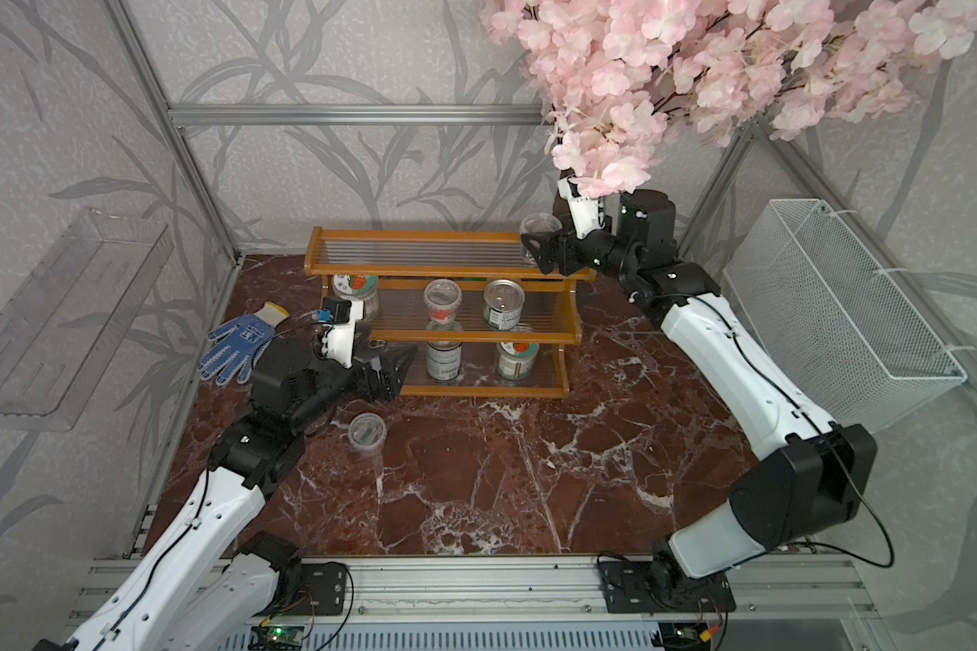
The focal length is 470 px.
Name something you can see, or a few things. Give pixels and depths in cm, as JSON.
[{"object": "orange wooden three-tier shelf", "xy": [481, 318], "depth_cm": 89.4}, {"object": "clear seed jar", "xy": [367, 430], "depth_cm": 86.6}, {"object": "clear seed jar", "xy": [535, 222], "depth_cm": 80.1}, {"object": "jar with red green lid", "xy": [356, 287], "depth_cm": 85.0}, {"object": "pink blossom tree crown", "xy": [625, 61], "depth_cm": 47.4}, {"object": "blue white work glove", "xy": [242, 337], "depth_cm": 106.1}]
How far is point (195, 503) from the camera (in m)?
0.48
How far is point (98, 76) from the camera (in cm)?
79.7
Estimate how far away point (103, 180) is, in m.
0.81
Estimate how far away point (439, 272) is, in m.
0.80
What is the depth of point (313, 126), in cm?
100.5
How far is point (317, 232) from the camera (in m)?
0.84
